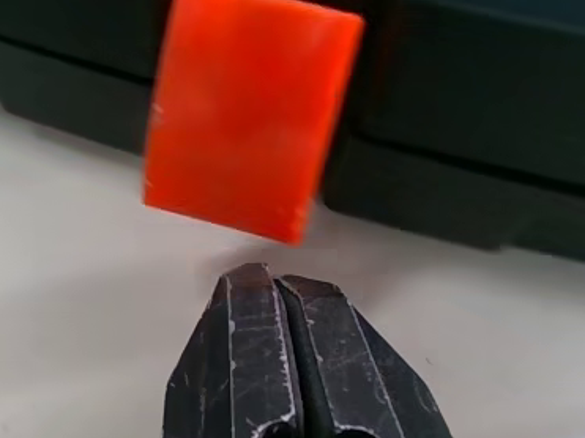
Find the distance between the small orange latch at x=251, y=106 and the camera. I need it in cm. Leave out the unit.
8.5
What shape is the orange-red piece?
It is roughly a rectangle, tilted slightly in the view.
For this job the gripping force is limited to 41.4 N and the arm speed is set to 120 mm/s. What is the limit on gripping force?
41.4 N
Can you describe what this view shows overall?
A dark gripper with worn edges reaches in from the bottom over a pale surface. Ahead of it is a bright orange-red piece set against a black object that stretches across the top of the view.
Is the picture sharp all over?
No, the upper part is blurry, while the scratches near the bottom are clearer.
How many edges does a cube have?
A cube has twelve edges.
